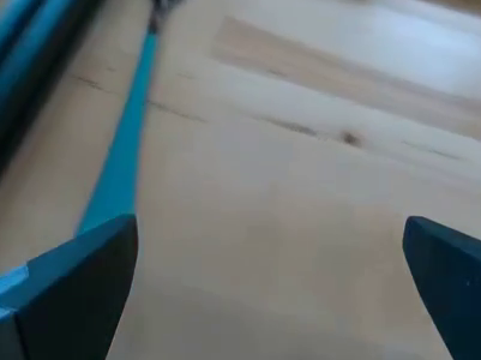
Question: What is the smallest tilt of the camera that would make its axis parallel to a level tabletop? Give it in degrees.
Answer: 70°

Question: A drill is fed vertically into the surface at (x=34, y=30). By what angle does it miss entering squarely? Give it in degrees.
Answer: 1°

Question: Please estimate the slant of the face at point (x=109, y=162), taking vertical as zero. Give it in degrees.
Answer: 90°

